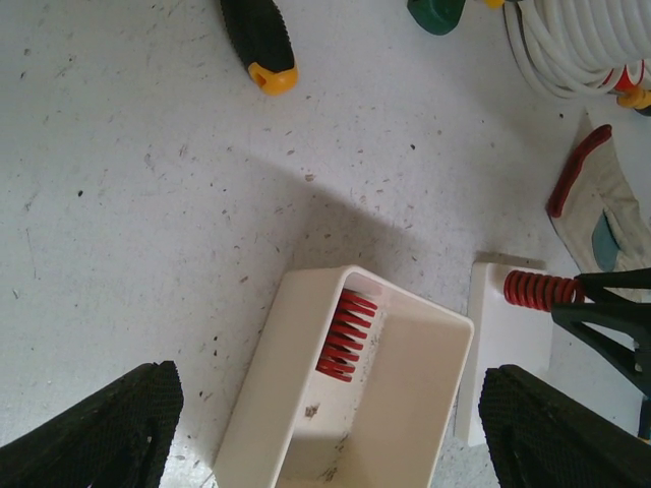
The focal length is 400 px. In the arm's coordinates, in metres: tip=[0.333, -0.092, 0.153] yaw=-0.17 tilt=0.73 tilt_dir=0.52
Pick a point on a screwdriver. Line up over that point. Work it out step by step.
Screwdriver: at (256, 27)
Where the gripper would land: (185, 309)
Gap right in the image ≈ 0.030 m
Gap up in the image ≈ 0.150 m
Image right, in the arm's axes = (cos(yaw), sin(yaw)) = (cos(-0.17), sin(-0.17)) = (0.986, -0.169)
Image up, in the arm's axes = (-sin(yaw), cos(yaw)) = (0.169, 0.986)
Move = gap right · image right + gap up · image up = 0.030 · (0.986, -0.169) + 0.150 · (0.169, 0.986) = (0.055, 0.143) m
Target = tip + move = (0.333, -0.092) + (0.055, 0.143) = (0.388, 0.051) m
Length of the move = √(0.055² + 0.143²) = 0.153 m
Lined up already (within 0.02 m)? 0.153 ≥ 0.02, so no
